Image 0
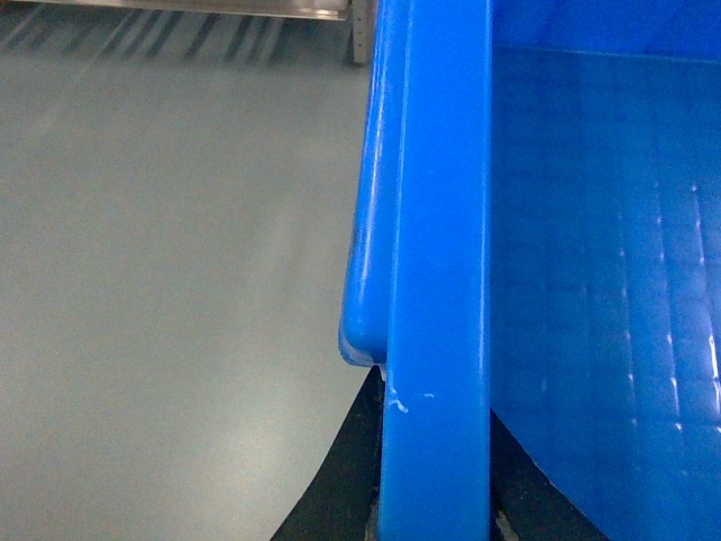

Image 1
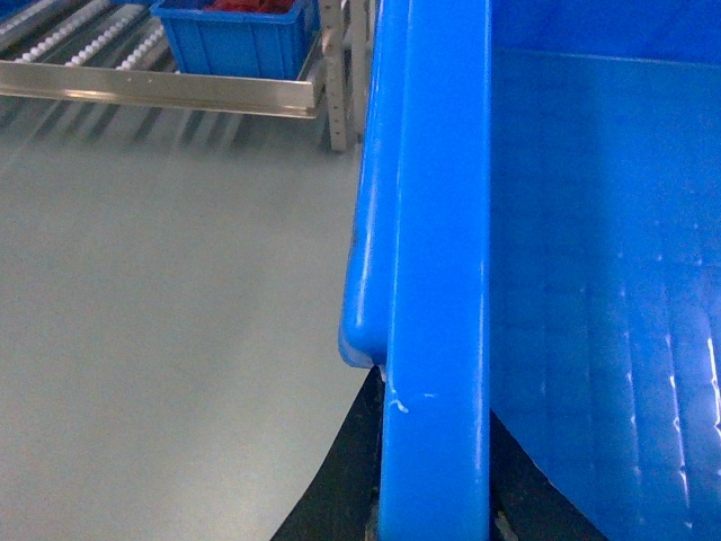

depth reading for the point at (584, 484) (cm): 20.6
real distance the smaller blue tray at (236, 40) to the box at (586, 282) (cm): 114.0
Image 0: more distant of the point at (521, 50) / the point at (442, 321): point at (521, 50)
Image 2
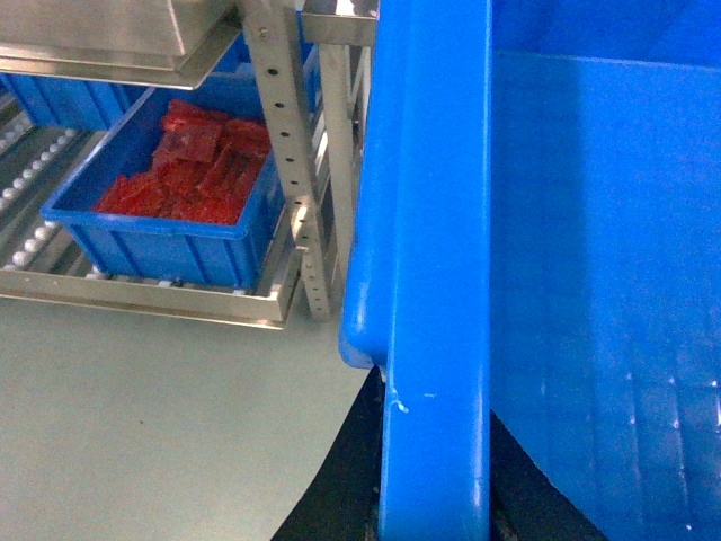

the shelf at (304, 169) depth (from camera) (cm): 74.7
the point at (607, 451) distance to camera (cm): 21.2
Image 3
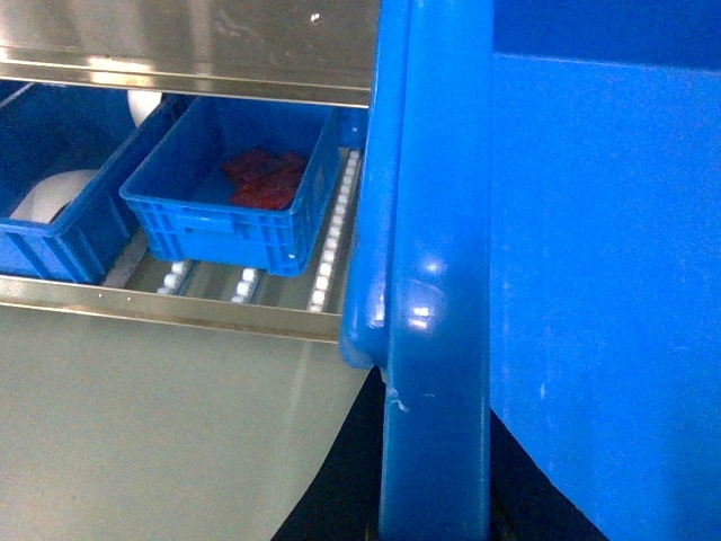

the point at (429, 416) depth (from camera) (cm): 6.6
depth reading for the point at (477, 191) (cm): 7.4
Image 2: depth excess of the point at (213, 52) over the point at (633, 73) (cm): 19.4
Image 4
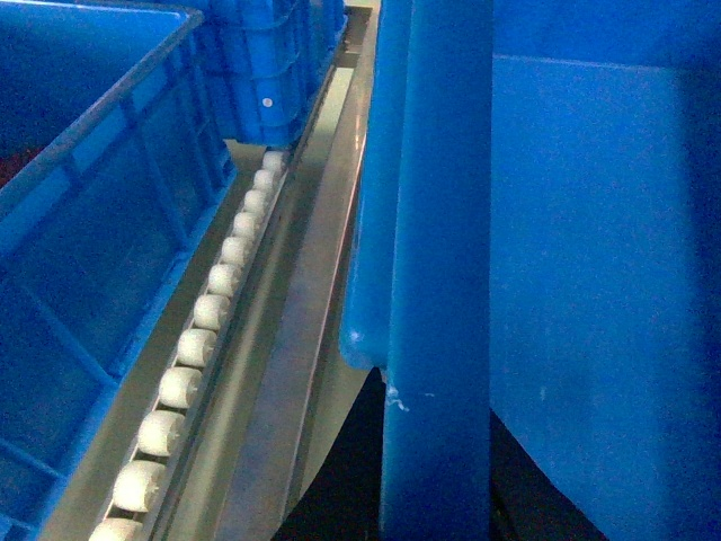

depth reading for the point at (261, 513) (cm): 25.5
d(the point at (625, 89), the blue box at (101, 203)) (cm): 33.8
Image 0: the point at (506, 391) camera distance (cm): 21.6
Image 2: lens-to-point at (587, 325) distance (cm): 23.0
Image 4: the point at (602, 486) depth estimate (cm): 20.7
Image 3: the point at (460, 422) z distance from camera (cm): 6.6
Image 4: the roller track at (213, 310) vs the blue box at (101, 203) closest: blue box
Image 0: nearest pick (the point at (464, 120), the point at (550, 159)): point at (464, 120)
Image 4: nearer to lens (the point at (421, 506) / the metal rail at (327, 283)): point at (421, 506)
